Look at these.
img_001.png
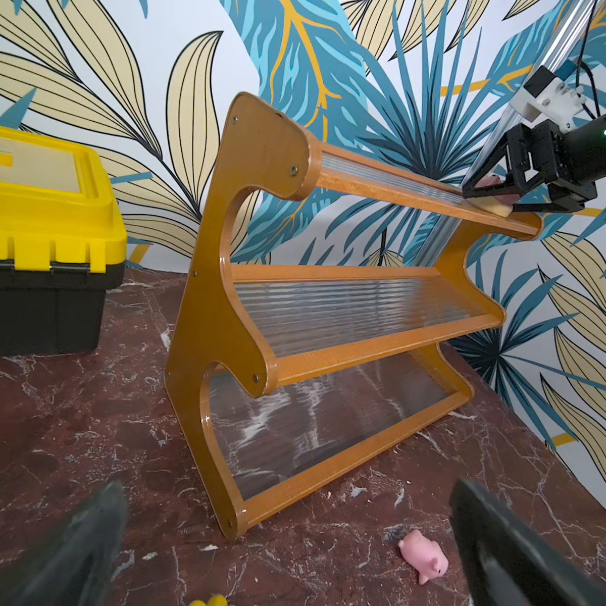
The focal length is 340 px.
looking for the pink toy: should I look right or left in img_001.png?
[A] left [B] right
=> B
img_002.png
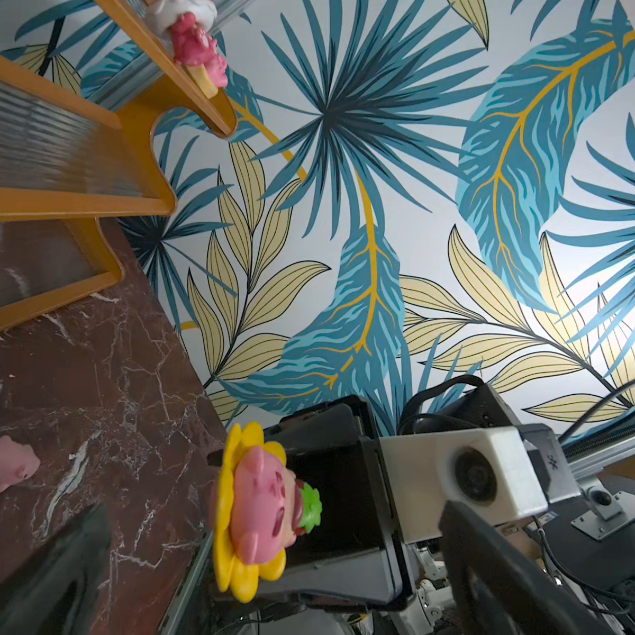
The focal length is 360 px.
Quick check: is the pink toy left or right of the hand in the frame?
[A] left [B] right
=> A
